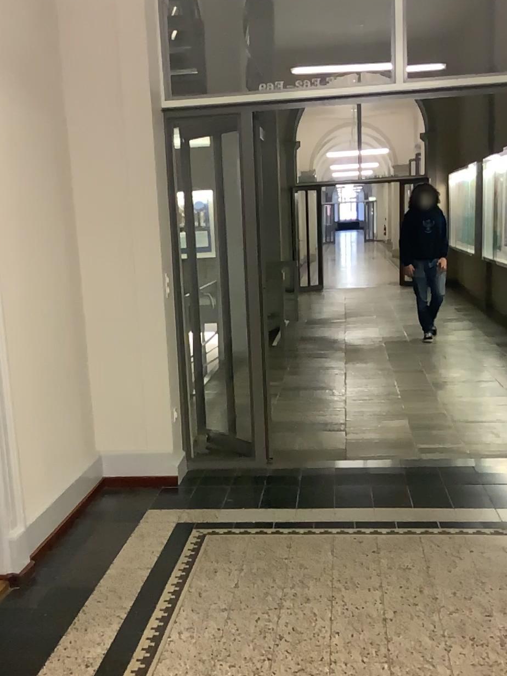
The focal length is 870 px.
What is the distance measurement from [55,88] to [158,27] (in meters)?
0.66

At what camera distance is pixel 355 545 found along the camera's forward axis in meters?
4.01

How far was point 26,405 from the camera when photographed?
4.06m

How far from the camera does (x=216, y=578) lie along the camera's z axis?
3.68m

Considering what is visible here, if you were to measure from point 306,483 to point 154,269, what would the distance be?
148 centimetres

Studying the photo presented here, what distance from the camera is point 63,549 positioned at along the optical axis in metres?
4.06

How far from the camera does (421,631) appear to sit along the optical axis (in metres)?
3.12

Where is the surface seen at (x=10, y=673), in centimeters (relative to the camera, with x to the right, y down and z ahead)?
(-84, 115, 292)

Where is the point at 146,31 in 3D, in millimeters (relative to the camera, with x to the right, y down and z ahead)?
(-576, -1635, 4776)

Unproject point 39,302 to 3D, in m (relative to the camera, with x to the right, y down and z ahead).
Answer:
(-1.07, -0.17, 4.34)

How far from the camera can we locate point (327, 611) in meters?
3.33

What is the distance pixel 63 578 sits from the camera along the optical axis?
3720 millimetres

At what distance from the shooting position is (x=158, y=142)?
4902 millimetres

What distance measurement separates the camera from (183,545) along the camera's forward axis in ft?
13.3
